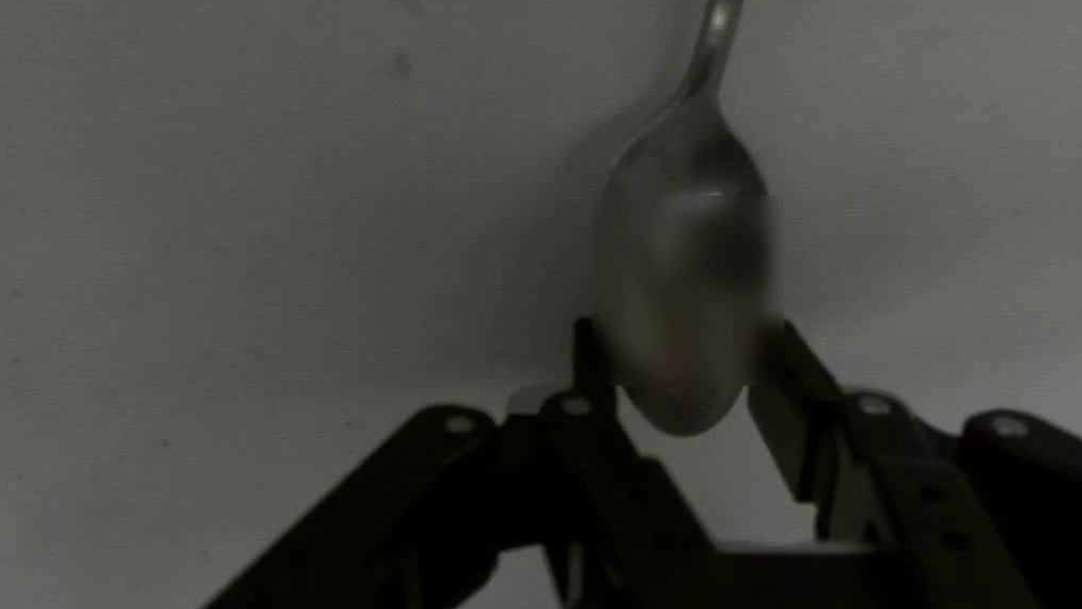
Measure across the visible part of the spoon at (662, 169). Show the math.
Actual size ≈ 2.9 cm
Edges: (610, 171), (758, 167)
Size in pixels = √((758 - 610)² + (171 - 167)²) = 148 px
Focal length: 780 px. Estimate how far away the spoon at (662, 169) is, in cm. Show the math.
Depth = focal length · actual size / size in pixels = 780 · 2.9 / 148 = 15.3 cm
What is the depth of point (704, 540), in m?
0.089
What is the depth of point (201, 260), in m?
0.152
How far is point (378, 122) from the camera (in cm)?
14.8
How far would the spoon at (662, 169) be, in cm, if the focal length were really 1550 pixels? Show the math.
Depth = focal length · actual size / size in pixels = 1550 · 2.9 / 148 = 30.4 cm
